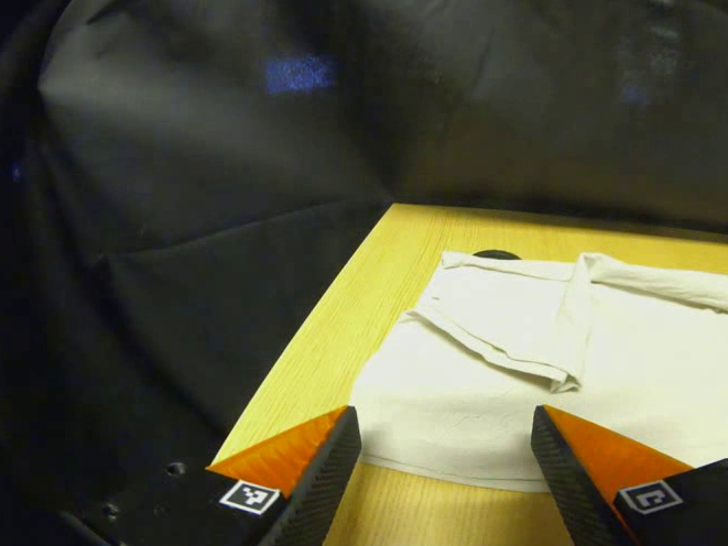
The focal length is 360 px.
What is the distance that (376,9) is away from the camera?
24.8 centimetres

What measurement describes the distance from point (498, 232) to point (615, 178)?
0.15m

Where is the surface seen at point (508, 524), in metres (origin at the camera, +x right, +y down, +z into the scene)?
(0.058, 0.141, 0.119)

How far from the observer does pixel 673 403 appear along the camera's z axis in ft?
0.46

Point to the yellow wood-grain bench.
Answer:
(431, 541)

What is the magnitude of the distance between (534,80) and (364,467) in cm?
37.3

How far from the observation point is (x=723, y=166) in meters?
0.22

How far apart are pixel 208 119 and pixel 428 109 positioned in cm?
23.7

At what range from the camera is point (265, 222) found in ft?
1.32

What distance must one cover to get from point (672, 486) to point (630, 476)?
0.76 inches

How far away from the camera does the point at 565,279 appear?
25.3cm

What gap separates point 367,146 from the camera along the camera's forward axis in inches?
14.66

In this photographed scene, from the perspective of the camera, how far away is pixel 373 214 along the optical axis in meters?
0.44

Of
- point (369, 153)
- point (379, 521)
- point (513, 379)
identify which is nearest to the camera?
point (379, 521)

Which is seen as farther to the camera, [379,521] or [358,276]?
[358,276]

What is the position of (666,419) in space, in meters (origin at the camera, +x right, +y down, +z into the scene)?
(0.168, 0.105, 0.132)

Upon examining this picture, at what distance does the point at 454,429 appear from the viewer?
172 mm

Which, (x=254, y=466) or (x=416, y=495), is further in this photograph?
(x=416, y=495)
